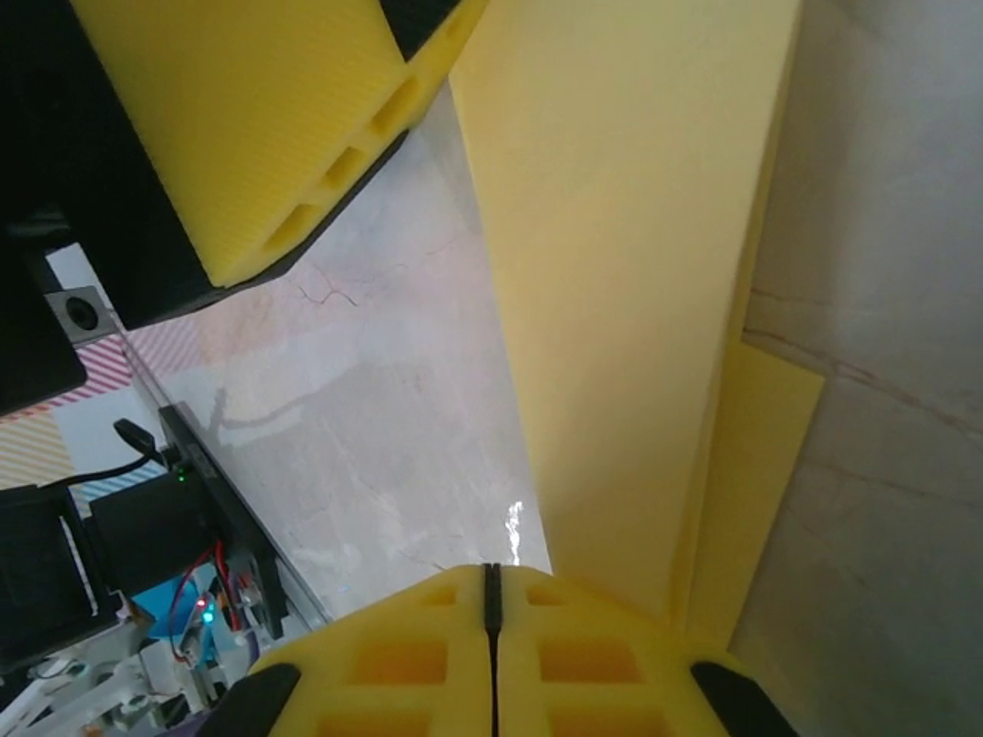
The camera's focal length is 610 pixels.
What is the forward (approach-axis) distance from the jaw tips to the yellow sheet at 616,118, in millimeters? 7 millimeters
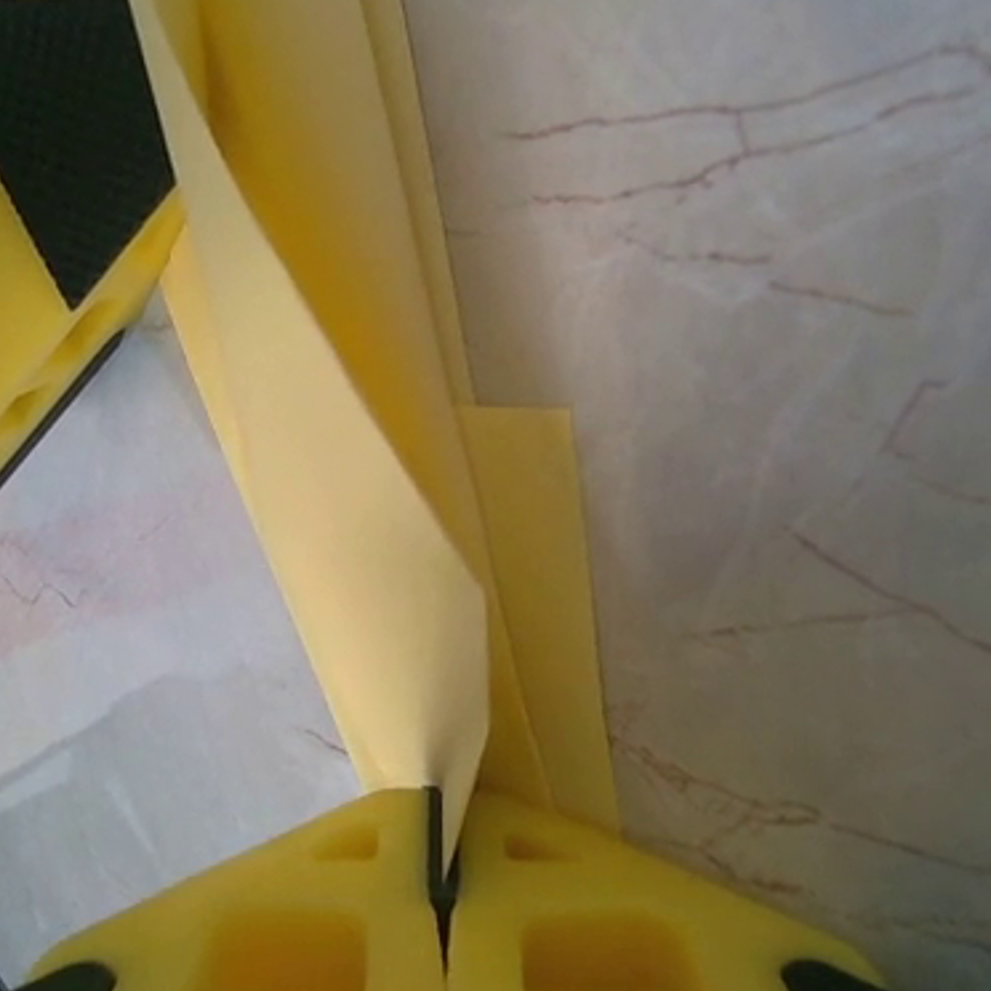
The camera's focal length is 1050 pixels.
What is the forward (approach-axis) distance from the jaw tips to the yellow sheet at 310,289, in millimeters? 14 millimeters
